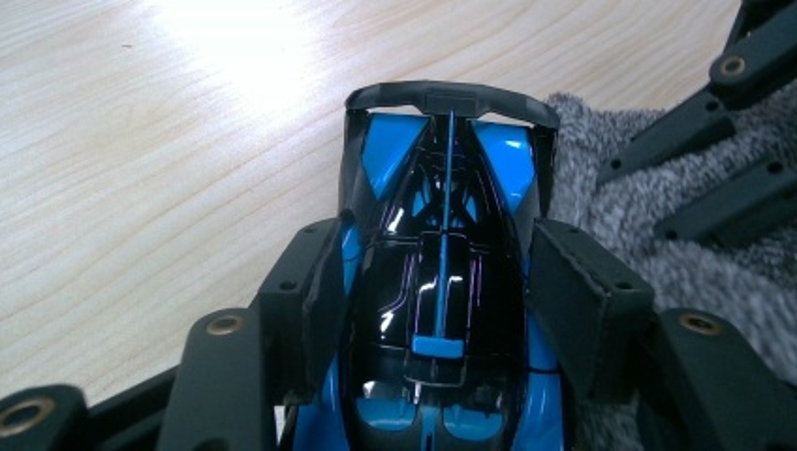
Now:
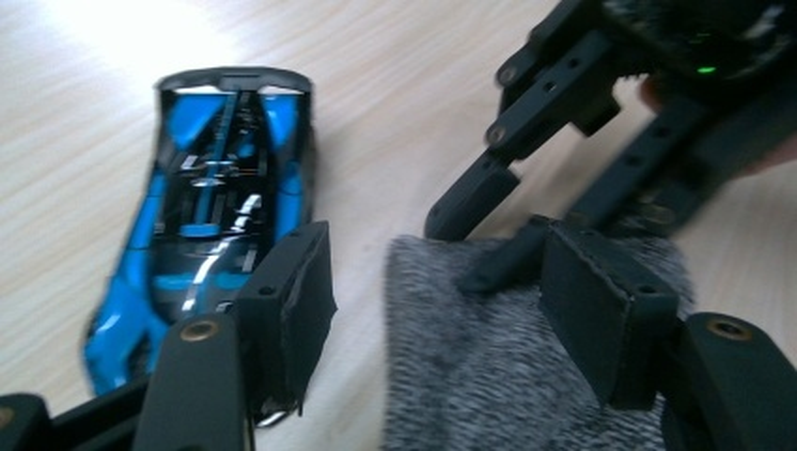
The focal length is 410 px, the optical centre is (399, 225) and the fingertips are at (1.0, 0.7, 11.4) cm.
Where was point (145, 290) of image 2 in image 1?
[345, 422]
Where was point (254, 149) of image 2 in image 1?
[479, 207]
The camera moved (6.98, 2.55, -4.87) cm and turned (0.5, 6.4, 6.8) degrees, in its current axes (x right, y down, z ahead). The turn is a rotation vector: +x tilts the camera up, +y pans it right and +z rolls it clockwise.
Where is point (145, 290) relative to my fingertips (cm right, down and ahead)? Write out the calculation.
In image 1: (345, 422)
Lens distortion: small
With the camera's turn undone = (345, 422) rotated by (-0.5, -6.4, -6.8) degrees = (322, 438)
Shift in x = 322 - 145 = 177 px
Pixels from centre = 322 - 399 = -77 px
Depth = (focal length * move right - pixels from centre * move ahead) / shift = (410 * 6.98 - (-77) * (-4.87)) / 177 = (2861.8 - 374.99) / 177 = 2486.81 / 177 = 14.0 cm
Right of the camera = (x - centre x) * depth / focal length = (145 - 399) * 14.0 / 410 = -8.7 cm
Down from the camera = (y - centre y) * depth / focal length = (290 - 225) * 14.0 / 410 = 2.2 cm
Offset = (right, down, depth) - fingertips = (-8.7, 2.2, 14.0) - (1.0, 0.7, 11.4) = (-9.7, 1.5, 2.6) cm
Between the fingers? no
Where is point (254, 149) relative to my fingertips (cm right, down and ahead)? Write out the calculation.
In image 1: (479, 207)
Lens distortion: small
With the camera's turn undone = (479, 207) rotated by (-0.5, -6.4, -6.8) degrees = (430, 204)
Shift in x = 430 - 254 = 176 px
Pixels from centre = 430 - 399 = 31 px
Depth = (focal length * move right - pixels from centre * move ahead) / shift = (410 * 6.98 - 31 * (-4.87)) / 176 = (2861.8 - (-150.97)) / 176 = 3012.77 / 176 = 17.1 cm
Right of the camera = (x - centre x) * depth / focal length = (254 - 399) * 17.1 / 410 = -6.0 cm
Down from the camera = (y - centre y) * depth / focal length = (149 - 225) * 17.1 / 410 = -3.2 cm
Offset = (right, down, depth) - fingertips = (-6.0, -3.2, 17.1) - (1.0, 0.7, 11.4) = (-7.0, -3.9, 5.7) cm
Between the fingers? no
